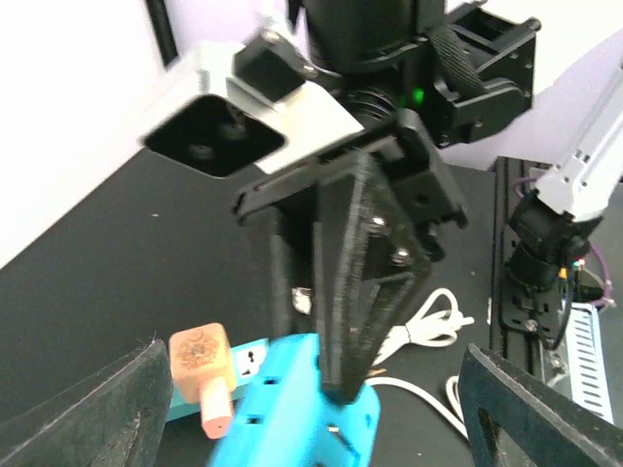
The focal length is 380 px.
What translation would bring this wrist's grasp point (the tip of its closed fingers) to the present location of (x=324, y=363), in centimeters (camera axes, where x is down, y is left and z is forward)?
(0.8, -0.3, 2.8)

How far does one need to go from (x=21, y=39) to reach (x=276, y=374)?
2.246ft

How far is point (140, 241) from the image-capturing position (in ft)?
2.049

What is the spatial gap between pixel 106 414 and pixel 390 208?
11.6 cm

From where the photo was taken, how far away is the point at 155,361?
85mm

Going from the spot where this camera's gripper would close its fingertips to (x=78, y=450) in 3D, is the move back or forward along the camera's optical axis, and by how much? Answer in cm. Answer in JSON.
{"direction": "back", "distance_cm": 3.6}

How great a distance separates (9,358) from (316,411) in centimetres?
54.3

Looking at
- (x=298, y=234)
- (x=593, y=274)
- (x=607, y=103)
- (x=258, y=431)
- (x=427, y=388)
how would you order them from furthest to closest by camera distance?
(x=593, y=274) → (x=427, y=388) → (x=607, y=103) → (x=298, y=234) → (x=258, y=431)

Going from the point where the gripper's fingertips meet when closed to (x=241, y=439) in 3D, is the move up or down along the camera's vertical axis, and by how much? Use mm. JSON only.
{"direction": "down", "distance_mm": 24}

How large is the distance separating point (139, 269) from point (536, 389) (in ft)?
1.955

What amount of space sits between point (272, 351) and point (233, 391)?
33.3cm

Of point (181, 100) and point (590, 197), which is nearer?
point (181, 100)

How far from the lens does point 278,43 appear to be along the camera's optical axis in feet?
0.400

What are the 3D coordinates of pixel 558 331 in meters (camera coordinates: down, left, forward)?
(0.120, -0.310, 0.479)

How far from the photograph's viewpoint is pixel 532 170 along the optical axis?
73.5cm

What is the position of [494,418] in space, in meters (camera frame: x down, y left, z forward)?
(0.037, -0.037, 0.077)

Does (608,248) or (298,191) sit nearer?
(298,191)

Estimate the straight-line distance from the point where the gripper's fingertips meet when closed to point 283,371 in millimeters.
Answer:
26

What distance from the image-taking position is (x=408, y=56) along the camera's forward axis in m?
0.208

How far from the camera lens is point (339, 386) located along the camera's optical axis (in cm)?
12.1

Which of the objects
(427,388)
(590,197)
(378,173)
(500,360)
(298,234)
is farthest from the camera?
(427,388)

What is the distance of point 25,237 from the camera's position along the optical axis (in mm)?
621

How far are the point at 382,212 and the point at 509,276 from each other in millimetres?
474

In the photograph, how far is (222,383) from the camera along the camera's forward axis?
14.94 inches

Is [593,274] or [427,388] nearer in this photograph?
[427,388]

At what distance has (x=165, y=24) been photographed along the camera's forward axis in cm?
77.7

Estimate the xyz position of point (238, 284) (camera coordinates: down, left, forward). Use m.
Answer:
(0.071, 0.110, 0.560)
